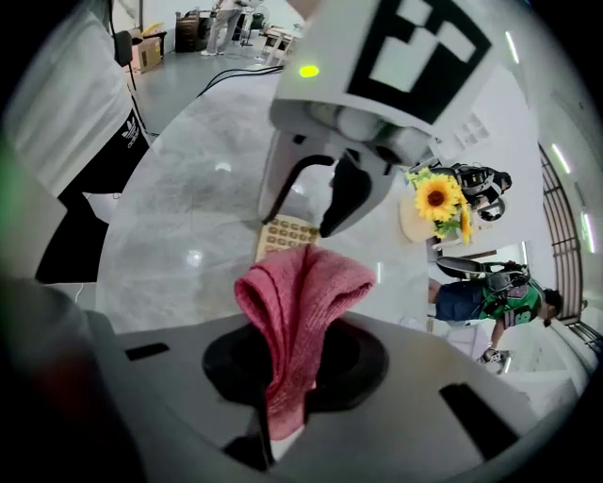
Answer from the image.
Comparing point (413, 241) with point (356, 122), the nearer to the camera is point (356, 122).
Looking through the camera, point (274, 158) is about four inches away.
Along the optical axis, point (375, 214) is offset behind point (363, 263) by two inches.
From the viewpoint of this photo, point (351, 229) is nine inches away.
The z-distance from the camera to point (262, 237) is six inches.
